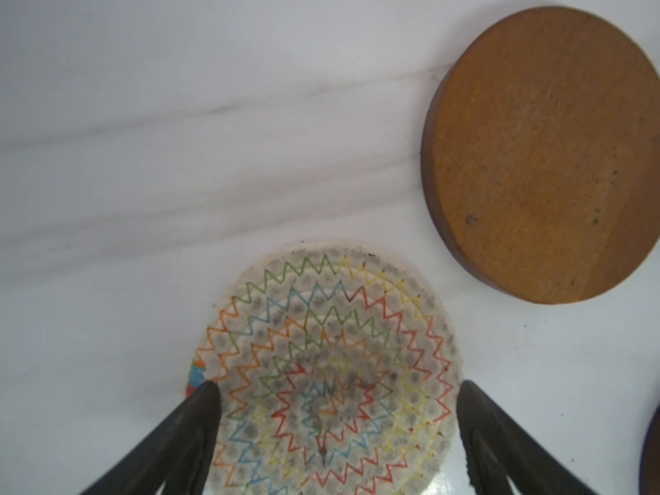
> How far does the spot at pixel (145, 168) lie from the point of view of this shot (centimetres)? Number only.
10.0
> Can you tell if the spot at pixel (81, 364) is more than 4 cm away from the camera?
Yes.
> What's the distance to the spot at pixel (522, 392) from the camera position (centimetres)? Number only.
11.4
> What's the distance to the spot at pixel (82, 232) from the camera position (centimetres)? Number only.
9.9
> distance camera the spot at pixel (598, 353)
Answer in centimetres. Number only.
11.7
